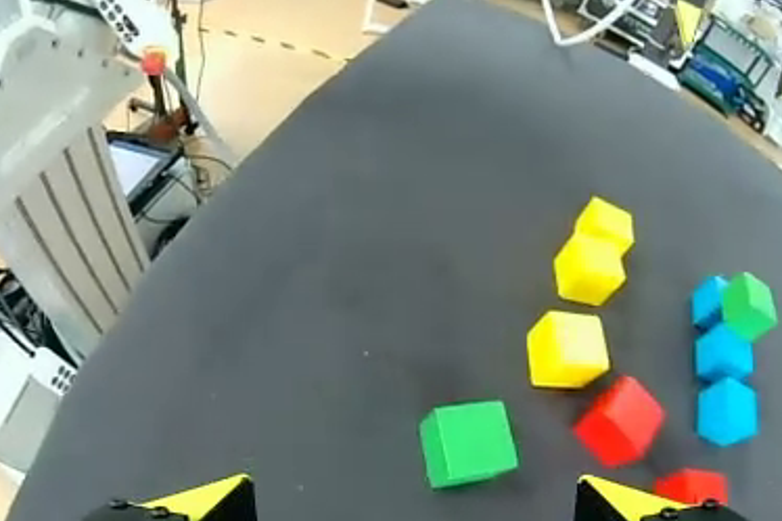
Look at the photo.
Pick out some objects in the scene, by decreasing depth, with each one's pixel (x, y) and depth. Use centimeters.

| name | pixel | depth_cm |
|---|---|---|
| blue cube | [707, 308] | 27.7 |
| yellow cube | [603, 220] | 26.6 |
| blue cube | [720, 352] | 24.8 |
| yellow cube | [588, 268] | 24.1 |
| green cube | [747, 304] | 23.3 |
| blue cube | [728, 415] | 21.7 |
| yellow cube | [563, 350] | 20.6 |
| red cube | [624, 423] | 19.4 |
| red cube | [686, 486] | 18.7 |
| green cube | [463, 444] | 16.9 |

